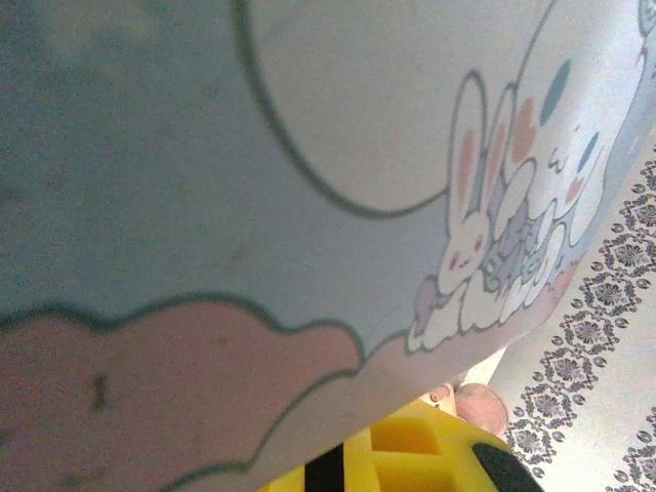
From where the picture was taken, the surface at column 542, row 464 is about 560 mm away.
Measured from the camera, the surface at column 633, row 229 is 547 mm away.
Seen from the camera, the surface at column 640, row 362 lies at a depth of 519 mm.
The surface at column 628, row 264 lies at roughly 543 mm from the camera.
distance from the surface at column 542, row 464 to the surface at column 628, row 264 is roughly 302 mm
The distance between the lens and the surface at column 516, row 438 is 584 mm.
